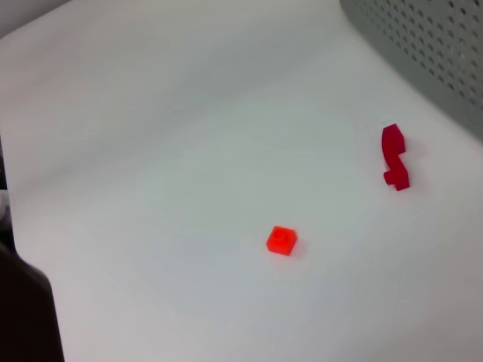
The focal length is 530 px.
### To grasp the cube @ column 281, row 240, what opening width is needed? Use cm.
2 cm

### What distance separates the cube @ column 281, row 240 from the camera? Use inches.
14 in

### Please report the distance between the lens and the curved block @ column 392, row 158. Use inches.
14 in

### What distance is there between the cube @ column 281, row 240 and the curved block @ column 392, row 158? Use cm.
10 cm

